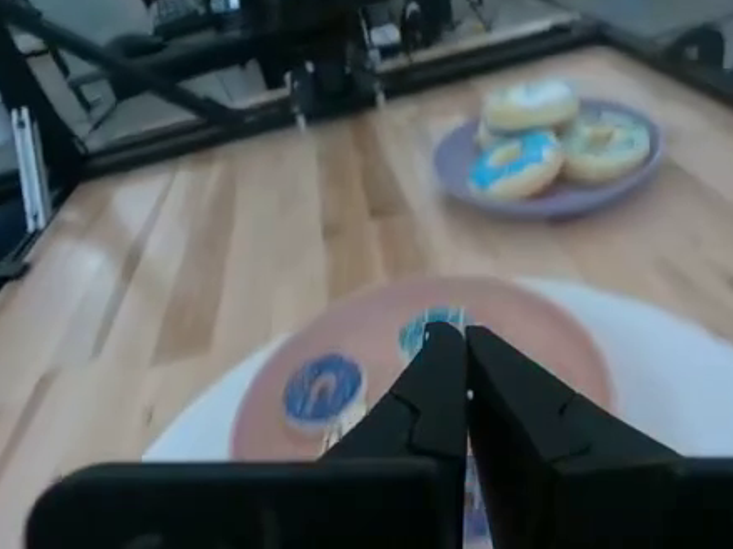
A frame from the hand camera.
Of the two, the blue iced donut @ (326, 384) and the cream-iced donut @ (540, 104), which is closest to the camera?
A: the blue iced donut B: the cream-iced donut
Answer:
A
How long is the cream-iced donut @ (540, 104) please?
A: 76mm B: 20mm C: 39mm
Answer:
A
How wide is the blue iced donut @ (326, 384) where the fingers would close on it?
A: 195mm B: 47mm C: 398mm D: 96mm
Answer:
B
